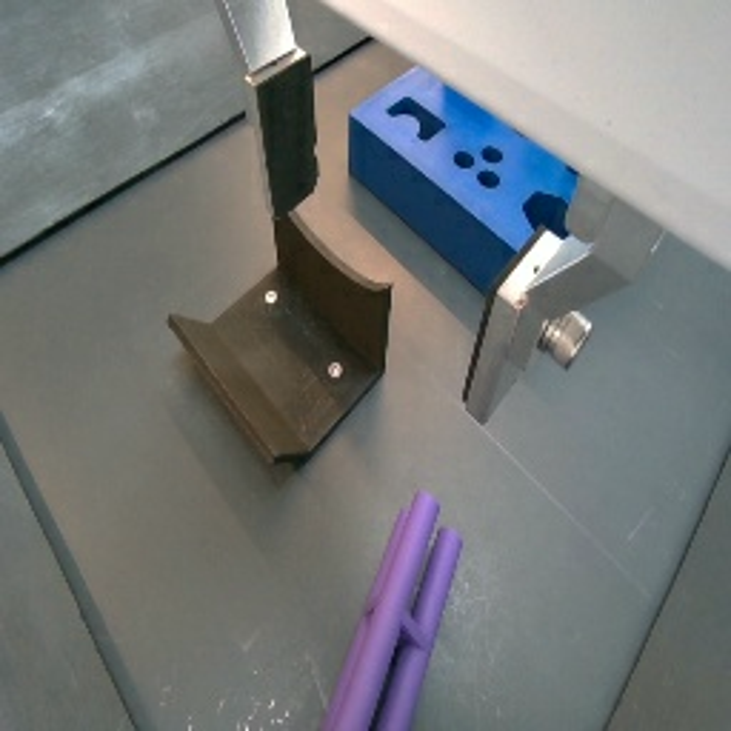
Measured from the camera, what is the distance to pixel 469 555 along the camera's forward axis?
284 mm

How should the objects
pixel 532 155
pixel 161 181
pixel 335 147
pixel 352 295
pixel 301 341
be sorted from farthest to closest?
pixel 335 147, pixel 161 181, pixel 532 155, pixel 301 341, pixel 352 295

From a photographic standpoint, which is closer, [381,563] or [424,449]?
[381,563]

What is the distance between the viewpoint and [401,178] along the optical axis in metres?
0.398

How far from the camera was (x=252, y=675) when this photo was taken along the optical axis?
0.251m

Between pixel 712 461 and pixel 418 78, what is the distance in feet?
1.155

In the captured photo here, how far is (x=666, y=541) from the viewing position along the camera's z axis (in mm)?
290

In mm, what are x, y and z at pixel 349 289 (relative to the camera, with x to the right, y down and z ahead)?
(-5, -40, 312)

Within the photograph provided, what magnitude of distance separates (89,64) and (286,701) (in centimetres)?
44.4

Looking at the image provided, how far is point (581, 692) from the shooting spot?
25.0cm

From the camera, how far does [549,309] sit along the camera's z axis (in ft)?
0.339

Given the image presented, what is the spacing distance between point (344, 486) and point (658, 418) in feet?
0.783

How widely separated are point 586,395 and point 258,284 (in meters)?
0.269

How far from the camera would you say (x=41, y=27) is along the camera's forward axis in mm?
396

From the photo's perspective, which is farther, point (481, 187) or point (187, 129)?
point (187, 129)

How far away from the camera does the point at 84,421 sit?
12.62 inches

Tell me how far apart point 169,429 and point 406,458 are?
17.0 centimetres

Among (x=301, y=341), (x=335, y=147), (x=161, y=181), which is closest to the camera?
(x=301, y=341)

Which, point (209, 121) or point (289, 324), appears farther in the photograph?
point (209, 121)

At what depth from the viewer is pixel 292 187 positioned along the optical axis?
0.165m

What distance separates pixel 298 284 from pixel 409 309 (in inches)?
3.69

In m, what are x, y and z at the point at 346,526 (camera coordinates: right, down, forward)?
(-0.007, 0.079, 0.290)

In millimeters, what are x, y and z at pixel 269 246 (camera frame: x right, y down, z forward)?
(-79, -80, 403)
